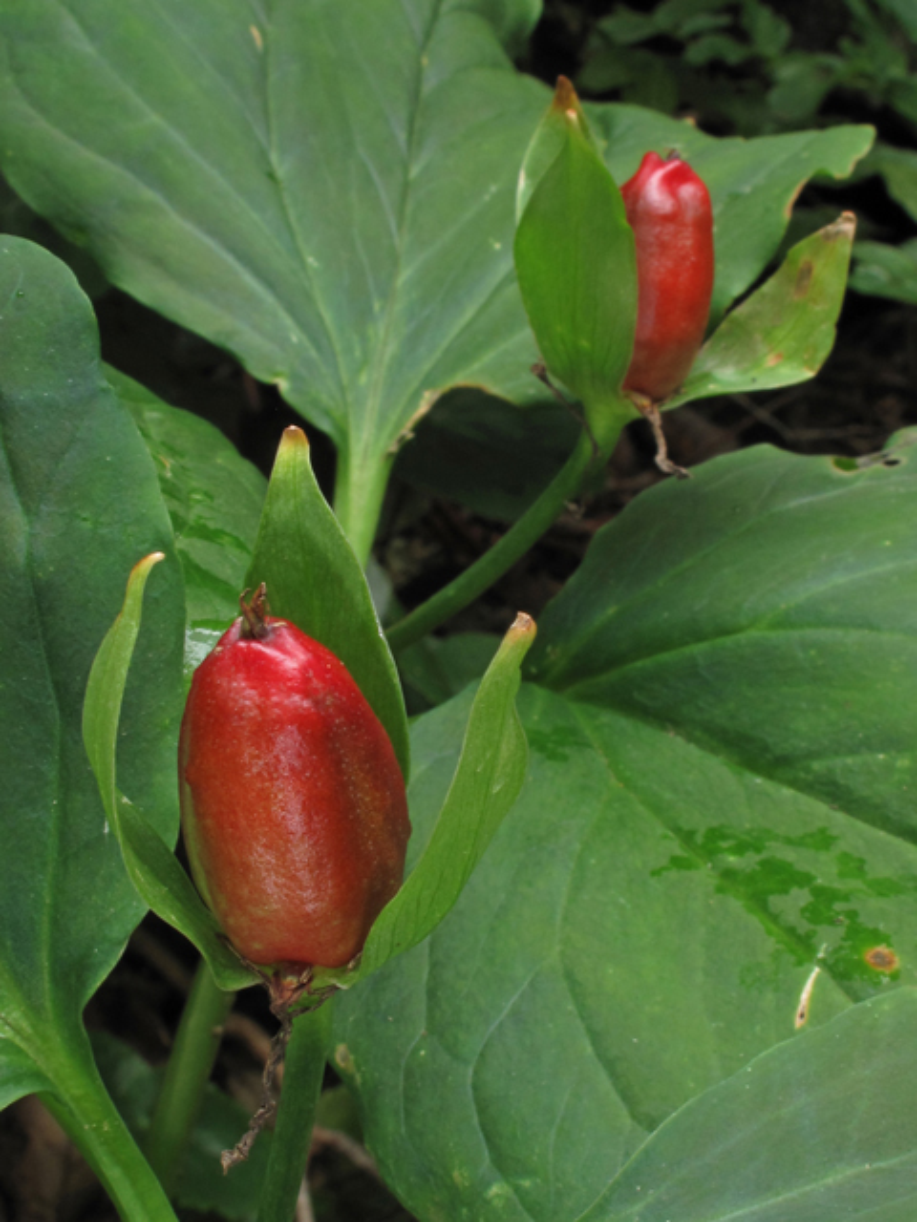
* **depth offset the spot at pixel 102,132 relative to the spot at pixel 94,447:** 58 mm
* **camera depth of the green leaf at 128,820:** 110 mm
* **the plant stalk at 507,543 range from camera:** 177 mm
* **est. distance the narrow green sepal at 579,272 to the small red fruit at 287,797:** 59 mm
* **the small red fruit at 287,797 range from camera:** 108 mm
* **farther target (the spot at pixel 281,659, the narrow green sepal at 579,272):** The narrow green sepal at 579,272
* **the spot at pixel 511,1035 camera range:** 140 mm
